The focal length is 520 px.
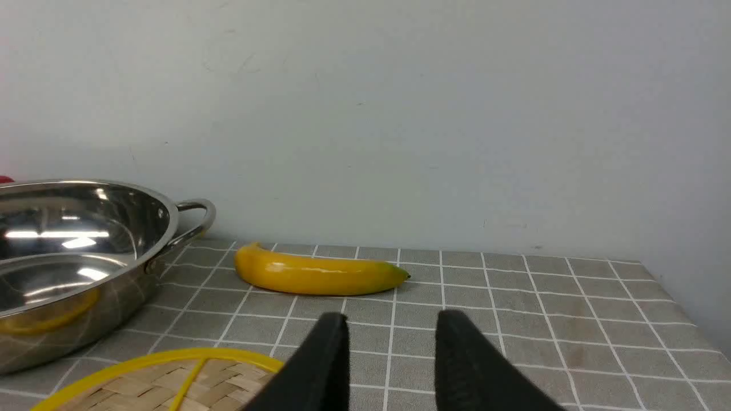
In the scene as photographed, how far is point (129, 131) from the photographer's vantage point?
0.589 metres

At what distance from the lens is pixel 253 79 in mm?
554

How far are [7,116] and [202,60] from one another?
0.244 metres

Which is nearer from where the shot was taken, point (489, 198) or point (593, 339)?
point (593, 339)

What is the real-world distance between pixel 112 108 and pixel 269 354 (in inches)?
13.47

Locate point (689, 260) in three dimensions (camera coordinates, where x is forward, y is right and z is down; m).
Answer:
(0.613, 0.367, 0.053)

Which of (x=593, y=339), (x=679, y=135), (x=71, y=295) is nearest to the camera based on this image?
(x=71, y=295)

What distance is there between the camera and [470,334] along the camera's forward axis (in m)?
0.101

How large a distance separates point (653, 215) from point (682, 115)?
115 mm

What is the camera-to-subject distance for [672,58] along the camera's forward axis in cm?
51.8

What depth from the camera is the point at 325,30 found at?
0.527 meters

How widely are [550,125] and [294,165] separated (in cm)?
28.5

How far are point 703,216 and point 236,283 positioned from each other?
522 millimetres

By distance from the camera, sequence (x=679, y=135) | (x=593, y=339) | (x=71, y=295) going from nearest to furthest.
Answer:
(x=71, y=295) → (x=593, y=339) → (x=679, y=135)

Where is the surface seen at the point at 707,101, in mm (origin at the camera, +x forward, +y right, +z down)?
(535, 341, -116)

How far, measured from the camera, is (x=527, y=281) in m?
0.557

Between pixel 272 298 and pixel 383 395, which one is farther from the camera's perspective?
pixel 272 298

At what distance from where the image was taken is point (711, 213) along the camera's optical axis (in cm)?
58.7

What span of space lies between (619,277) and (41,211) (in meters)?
0.627

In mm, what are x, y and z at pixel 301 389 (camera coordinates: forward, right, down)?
(82, -12, 28)

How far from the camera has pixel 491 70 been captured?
0.533m

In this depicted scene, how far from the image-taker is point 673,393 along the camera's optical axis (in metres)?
0.406

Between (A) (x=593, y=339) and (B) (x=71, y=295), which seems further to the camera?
(A) (x=593, y=339)
